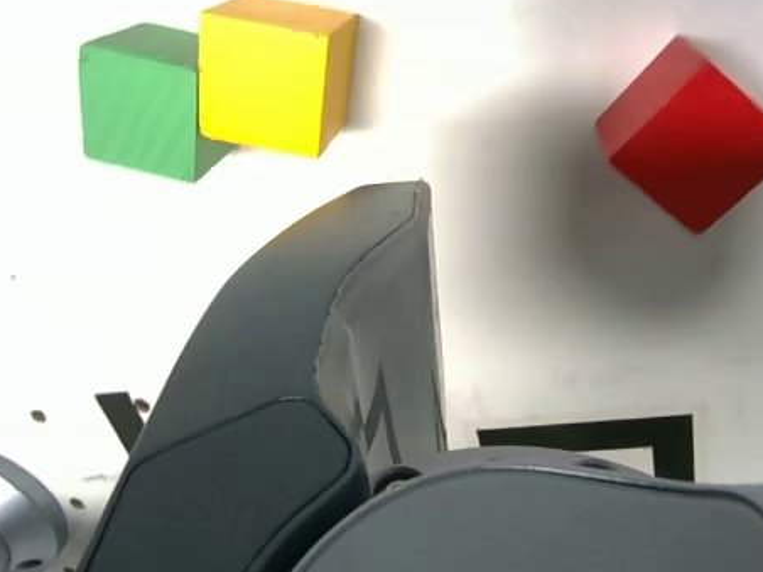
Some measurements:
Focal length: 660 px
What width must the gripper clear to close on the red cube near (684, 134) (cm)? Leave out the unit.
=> 5.3
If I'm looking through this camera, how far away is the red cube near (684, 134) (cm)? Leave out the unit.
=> 19.5
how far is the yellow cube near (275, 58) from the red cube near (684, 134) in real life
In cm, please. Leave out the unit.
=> 12.5
